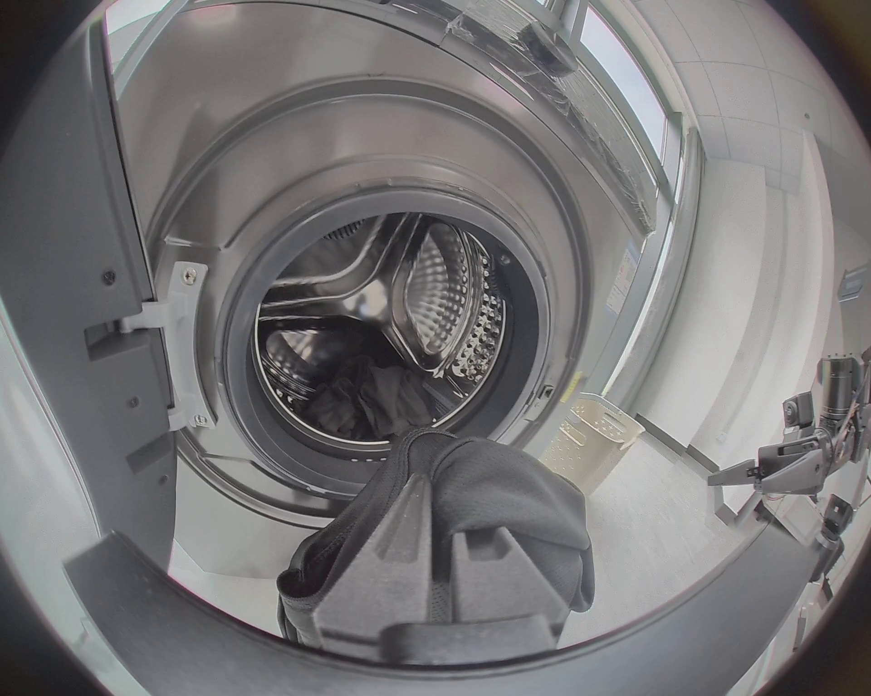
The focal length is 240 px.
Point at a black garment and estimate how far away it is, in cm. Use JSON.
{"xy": [370, 402], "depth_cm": 30.7}
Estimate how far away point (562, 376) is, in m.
0.299
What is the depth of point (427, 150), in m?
0.127
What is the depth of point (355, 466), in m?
0.254
